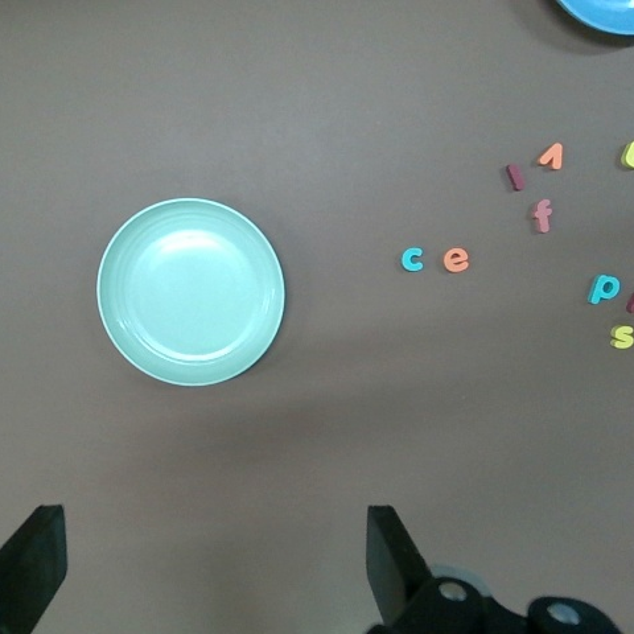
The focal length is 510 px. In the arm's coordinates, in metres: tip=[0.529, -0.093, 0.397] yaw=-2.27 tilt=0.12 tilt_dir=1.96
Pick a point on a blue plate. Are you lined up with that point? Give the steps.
Blue plate: at (190, 280)
Spot straight below the gripper: (260, 310)
Error right in the picture ≈ -0.075 m
Error up in the picture ≈ 0.031 m
Picture right, in the arm's axes = (cos(yaw), sin(yaw)) = (cos(-2.27), sin(-2.27)) = (-0.644, -0.765)
Picture up, in the arm's axes = (-sin(yaw), cos(yaw)) = (0.765, -0.644)
Move = error right × picture right + error up × picture up = -0.075 × (-0.644, -0.765) + 0.031 × (0.765, -0.644) = (0.072, 0.037) m
Target = tip + move = (0.529, -0.093) + (0.072, 0.037) = (0.601, -0.056) m
Length of the move = √(0.072² + 0.037²) = 0.081 m
Lined up (within 0.02 m)? 0.081 ≥ 0.02, so no
